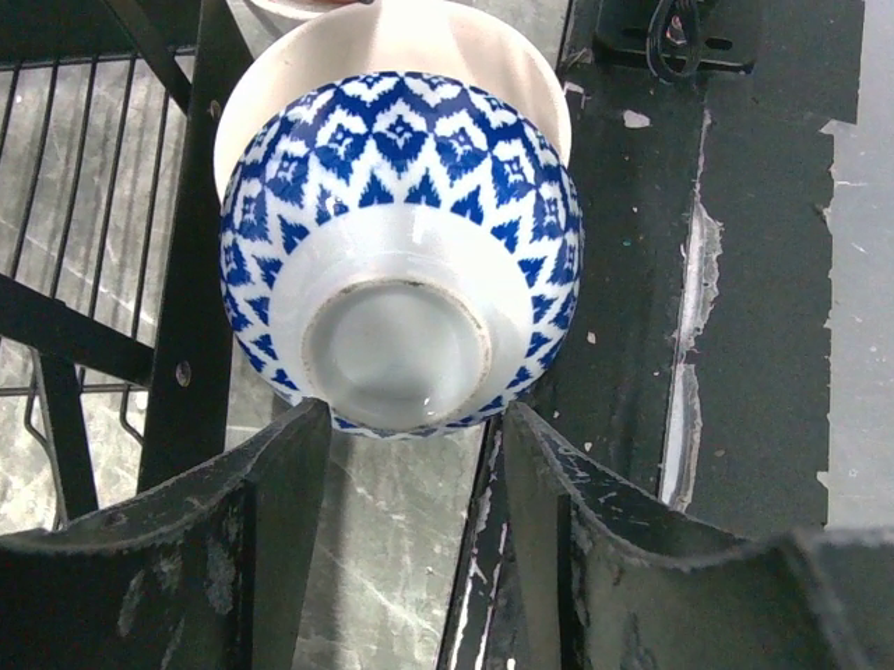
Question: Which is closer to the end-of-arm tool, the white bowl at <414, 35> or the blue-white zigzag bowl at <402, 229>? Answer in a sentence.
Answer: Considering the white bowl at <414, 35> and the blue-white zigzag bowl at <402, 229>, the one nearest the gripper tips turns out to be the blue-white zigzag bowl.

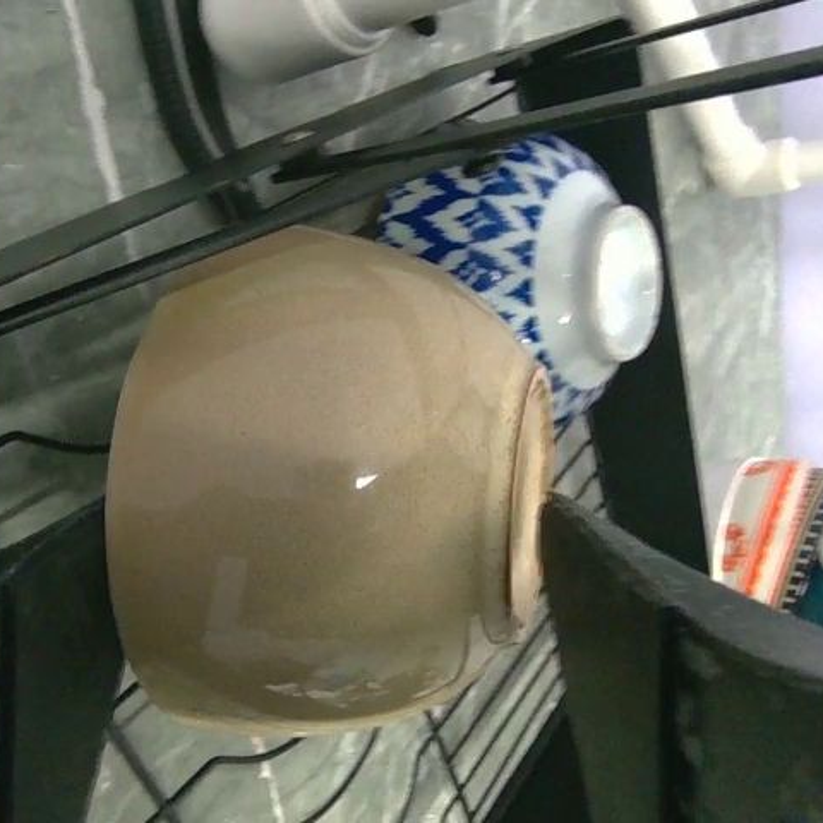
Question: Which is closer to the end-of-arm tool, the dish rack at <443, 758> or the beige bowl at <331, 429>? Answer in a sentence.
Answer: Considering the dish rack and the beige bowl, the one nearest the gripper tips turns out to be the beige bowl.

